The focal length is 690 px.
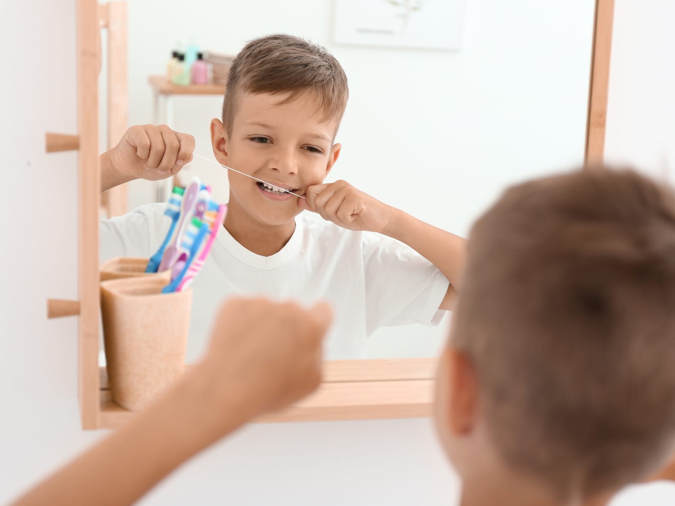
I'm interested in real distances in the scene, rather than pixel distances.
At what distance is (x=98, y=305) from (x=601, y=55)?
2.08 ft

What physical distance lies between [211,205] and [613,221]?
1.35 ft

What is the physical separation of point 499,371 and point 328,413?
13.6 inches

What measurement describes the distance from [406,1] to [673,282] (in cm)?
53

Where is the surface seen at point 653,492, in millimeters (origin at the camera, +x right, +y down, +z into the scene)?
(385, 292, 832)

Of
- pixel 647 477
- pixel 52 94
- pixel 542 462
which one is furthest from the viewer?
pixel 52 94

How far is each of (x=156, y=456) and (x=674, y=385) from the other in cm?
27

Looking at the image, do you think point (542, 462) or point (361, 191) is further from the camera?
point (361, 191)

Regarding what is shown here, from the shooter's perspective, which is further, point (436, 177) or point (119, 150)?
point (436, 177)

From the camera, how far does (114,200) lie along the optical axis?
69cm

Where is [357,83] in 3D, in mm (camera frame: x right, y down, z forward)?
(23, -191, 771)

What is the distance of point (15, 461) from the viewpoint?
2.21 ft

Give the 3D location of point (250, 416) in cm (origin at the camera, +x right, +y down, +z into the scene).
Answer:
(-5, 9, 37)

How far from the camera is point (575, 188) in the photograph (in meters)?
0.35

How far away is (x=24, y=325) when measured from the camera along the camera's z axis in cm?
67

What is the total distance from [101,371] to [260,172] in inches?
10.4

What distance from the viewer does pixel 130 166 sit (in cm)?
69

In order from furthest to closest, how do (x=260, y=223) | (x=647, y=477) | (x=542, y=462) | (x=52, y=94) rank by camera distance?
(x=260, y=223) > (x=52, y=94) > (x=647, y=477) > (x=542, y=462)

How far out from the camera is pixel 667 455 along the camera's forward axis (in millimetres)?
382

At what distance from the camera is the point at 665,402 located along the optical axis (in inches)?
13.7

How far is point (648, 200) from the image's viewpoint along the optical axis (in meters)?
0.35

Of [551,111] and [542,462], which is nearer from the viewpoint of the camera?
[542,462]

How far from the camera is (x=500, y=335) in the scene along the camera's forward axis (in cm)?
36
